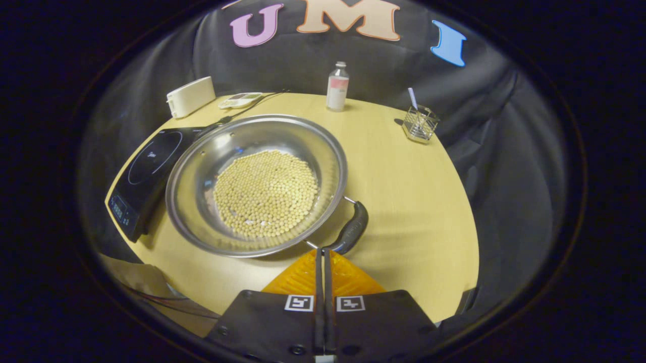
1. If I'm looking through this camera, how far away is the spot at pixel 411,175 (mm)? Just the number.
303
2. What's the camera depth reading for the spot at pixel 275,75 (mm)? Just the number.
524
3. Who is nearer to the camera, the spot at pixel 337,102 or the spot at pixel 252,159?
spot at pixel 252,159
4. which is deeper the spot at pixel 381,249 or the spot at pixel 215,129
spot at pixel 215,129
5. Distance of the spot at pixel 210,247 from camera < 200 millimetres?
Yes.
